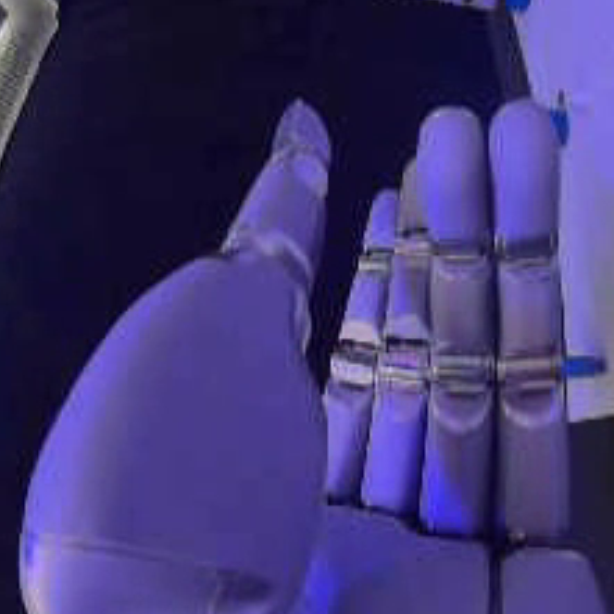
Estimate the depth separation of the spot at pixel (65, 265) relative to the spot at pixel (587, 90). Use centimeters. Number only. 83.3
Estimate the depth separation of the spot at pixel (9, 156) relative to the spot at pixel (551, 29). Use centimeters. Number only. 103.0
Estimate the depth separation of the spot at pixel (34, 159) relative to the spot at pixel (540, 54). Use centimeters. Number only. 94.8
Find the depth of the spot at pixel (70, 95). Use centimeters. Number only. 121.8
Q: distance between the spot at pixel (65, 265) and the spot at pixel (34, 159)? Use centimeters. Number only. 49.1
If you measured straight from the spot at pixel (587, 90) to the spot at pixel (9, 156) with a ruler, what would you get? Use centimeters. Number only. 180.0
